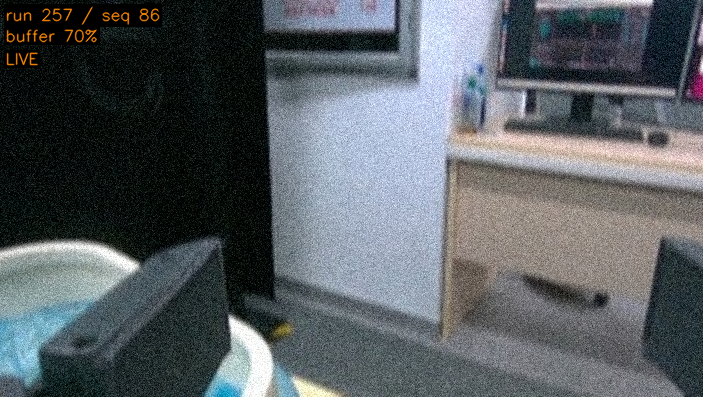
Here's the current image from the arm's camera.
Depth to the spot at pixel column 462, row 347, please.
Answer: 1.68 metres
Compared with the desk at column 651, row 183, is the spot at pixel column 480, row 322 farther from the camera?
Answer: yes
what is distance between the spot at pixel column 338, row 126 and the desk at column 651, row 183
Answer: 0.98 metres
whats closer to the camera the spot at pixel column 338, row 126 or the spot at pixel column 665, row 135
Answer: the spot at pixel column 665, row 135
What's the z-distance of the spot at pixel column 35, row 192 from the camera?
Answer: 1.37 metres
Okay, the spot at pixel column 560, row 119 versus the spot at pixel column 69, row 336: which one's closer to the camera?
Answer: the spot at pixel column 69, row 336
